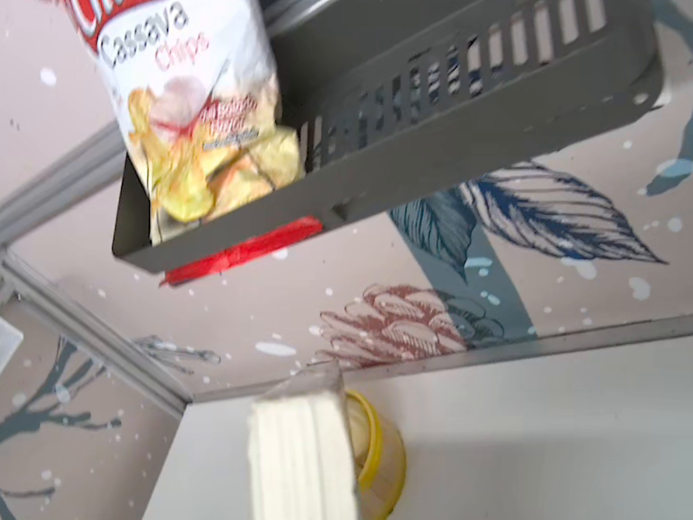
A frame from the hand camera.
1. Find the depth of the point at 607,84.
0.276 metres
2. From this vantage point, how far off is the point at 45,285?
0.801 metres
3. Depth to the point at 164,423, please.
0.948 metres
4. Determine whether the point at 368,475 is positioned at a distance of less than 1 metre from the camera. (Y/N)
Y
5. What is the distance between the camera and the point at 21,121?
0.593 metres
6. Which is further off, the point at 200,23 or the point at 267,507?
The point at 200,23
